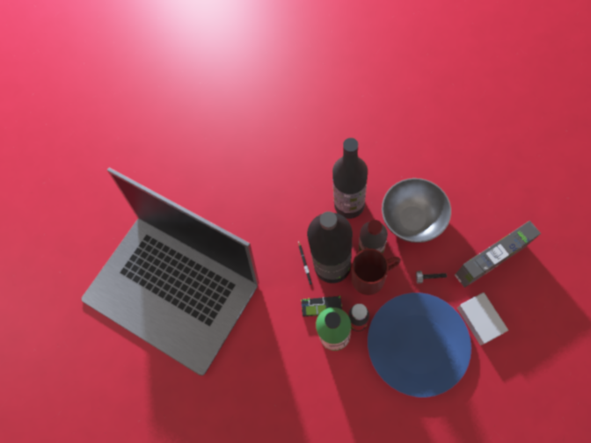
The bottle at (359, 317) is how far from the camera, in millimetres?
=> 992
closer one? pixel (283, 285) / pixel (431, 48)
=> pixel (283, 285)
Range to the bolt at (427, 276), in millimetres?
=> 1123
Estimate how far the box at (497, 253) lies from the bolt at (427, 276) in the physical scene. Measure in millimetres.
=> 159
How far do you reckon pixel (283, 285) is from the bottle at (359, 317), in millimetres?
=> 238
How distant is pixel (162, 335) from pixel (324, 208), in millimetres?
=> 483
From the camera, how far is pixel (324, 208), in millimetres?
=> 1224
